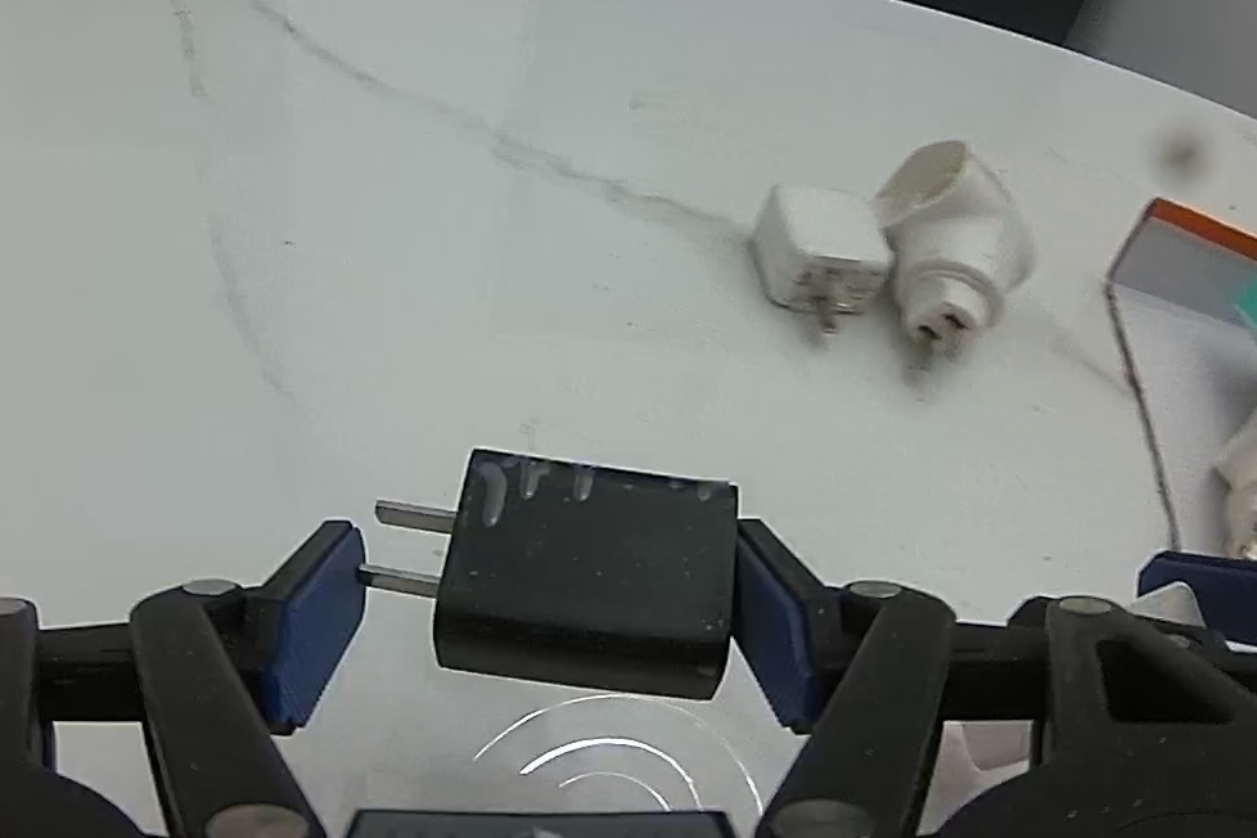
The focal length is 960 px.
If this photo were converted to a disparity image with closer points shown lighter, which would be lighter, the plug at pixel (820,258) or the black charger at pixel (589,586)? the black charger
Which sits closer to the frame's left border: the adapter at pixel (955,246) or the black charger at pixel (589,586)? the black charger
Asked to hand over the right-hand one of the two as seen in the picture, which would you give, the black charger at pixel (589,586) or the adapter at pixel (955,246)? the adapter
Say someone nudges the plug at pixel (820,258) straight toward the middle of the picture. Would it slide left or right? left
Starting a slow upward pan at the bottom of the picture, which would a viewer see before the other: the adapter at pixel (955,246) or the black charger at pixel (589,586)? the black charger
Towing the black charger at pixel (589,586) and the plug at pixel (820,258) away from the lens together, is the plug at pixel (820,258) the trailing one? no
